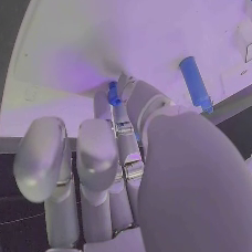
<question>How far would I have to move to get from point <176, 28> to the small blue peg at pixel <113, 93> in a straight line?</question>
<answer>0.071 metres</answer>
<question>Which of these is closer to the viewer: point <67, 40> or the small blue peg at pixel <113, 93>?</question>
<answer>point <67, 40></answer>
<question>Please tell me the depth of point <231, 18> as seen from the camera.</question>
<answer>0.103 metres</answer>
<question>Which is farther away in this picture, point <54, 13> or point <89, 79>?</question>
<answer>point <89, 79></answer>
<question>Give me the direct distance from point <67, 40> to point <232, 19>.</question>
<answer>0.146 metres</answer>
<question>Say the depth of point <176, 28>.</question>
<answer>0.110 metres</answer>
